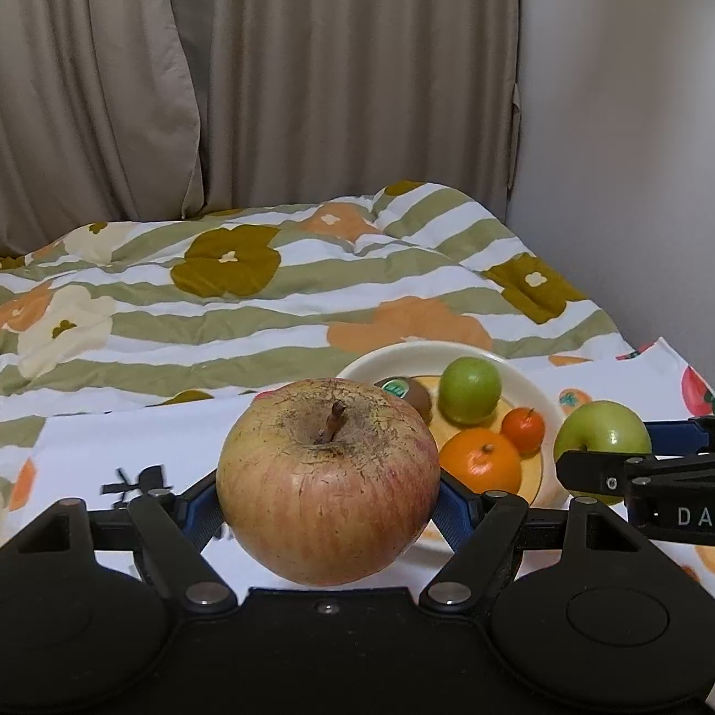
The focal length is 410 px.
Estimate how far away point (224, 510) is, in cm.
11.4
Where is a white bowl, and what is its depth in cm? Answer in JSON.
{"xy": [412, 358], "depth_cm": 35.6}
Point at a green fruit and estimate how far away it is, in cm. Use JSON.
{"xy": [470, 385], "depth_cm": 30.3}
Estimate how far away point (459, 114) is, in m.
1.09
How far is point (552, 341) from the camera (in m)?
0.68
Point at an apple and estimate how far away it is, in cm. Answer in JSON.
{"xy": [326, 480], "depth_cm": 10.1}
